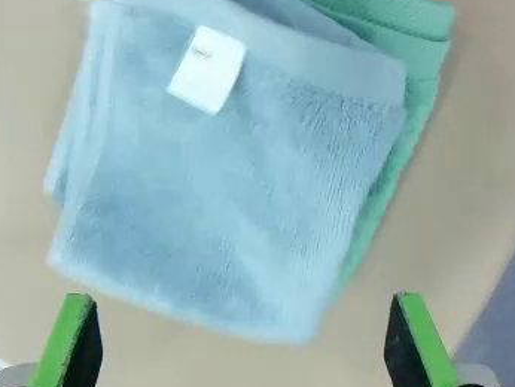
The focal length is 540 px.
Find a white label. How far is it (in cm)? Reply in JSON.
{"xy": [207, 69], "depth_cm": 24.9}
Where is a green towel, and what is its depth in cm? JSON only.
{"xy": [398, 26], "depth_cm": 23.9}
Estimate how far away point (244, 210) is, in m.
0.27
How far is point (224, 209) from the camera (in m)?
0.28
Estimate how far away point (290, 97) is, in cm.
24.1
